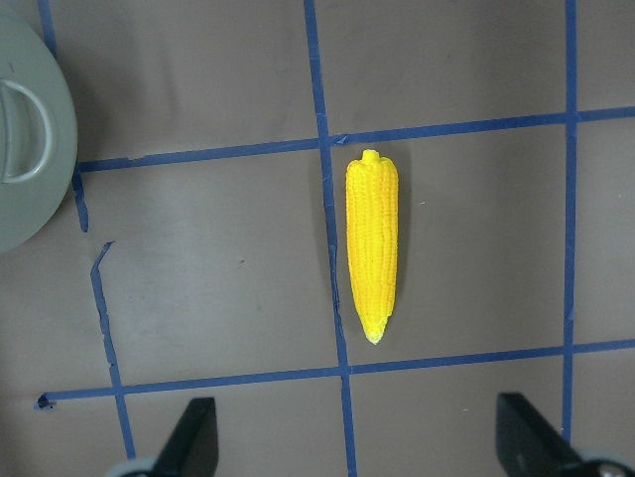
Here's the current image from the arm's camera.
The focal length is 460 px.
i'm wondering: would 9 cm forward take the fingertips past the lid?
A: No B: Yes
A
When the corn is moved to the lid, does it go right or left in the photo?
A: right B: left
B
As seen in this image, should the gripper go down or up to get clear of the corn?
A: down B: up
A
